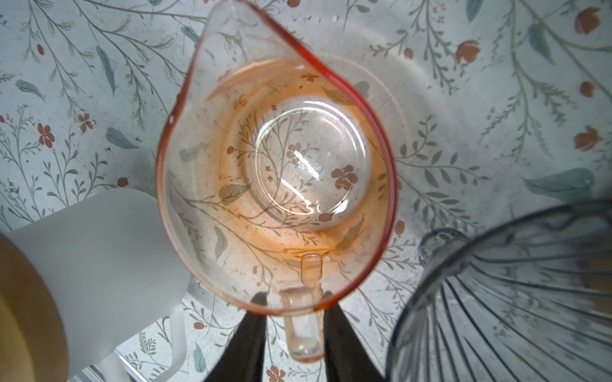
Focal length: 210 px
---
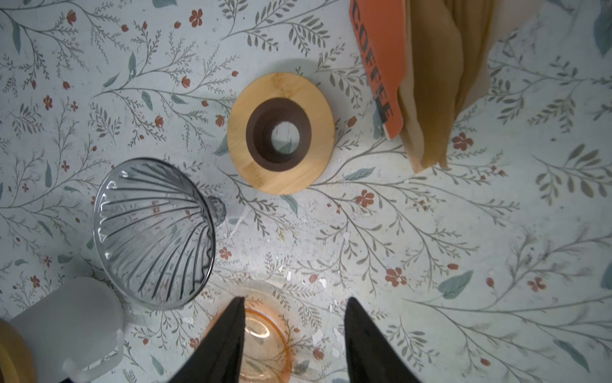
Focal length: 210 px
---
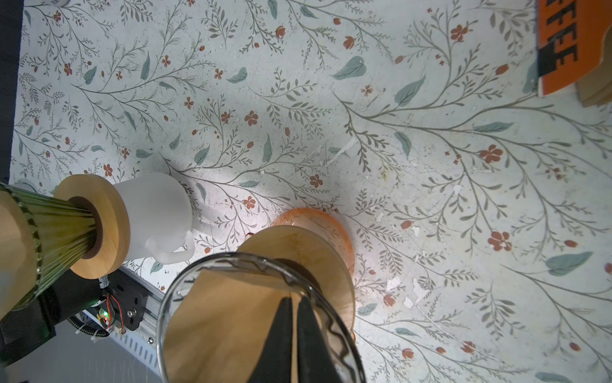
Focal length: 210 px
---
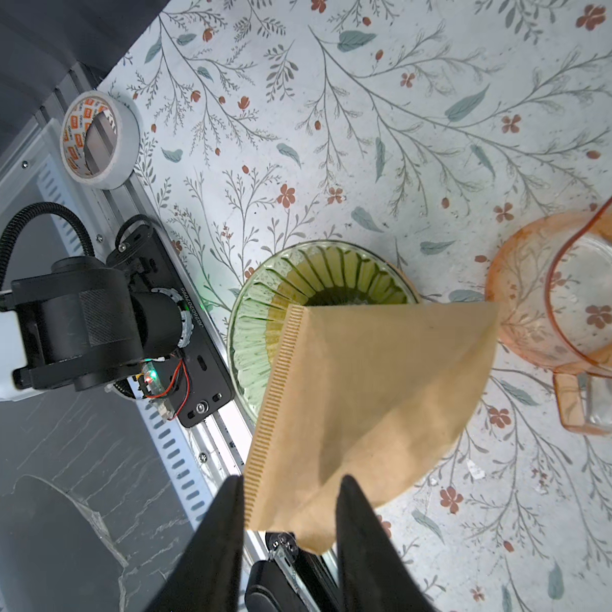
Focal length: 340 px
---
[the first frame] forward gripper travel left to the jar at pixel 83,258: 0.9 inches.
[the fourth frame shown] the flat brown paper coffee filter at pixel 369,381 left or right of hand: Right.
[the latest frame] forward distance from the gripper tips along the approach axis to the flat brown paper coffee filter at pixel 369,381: 1.7 inches.
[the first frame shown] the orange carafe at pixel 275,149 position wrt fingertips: 0.5 inches left, then 1.6 inches up, then 3.3 inches forward.
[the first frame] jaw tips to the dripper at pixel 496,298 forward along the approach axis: 1.2 inches.
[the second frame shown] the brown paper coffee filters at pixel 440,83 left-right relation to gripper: Right.
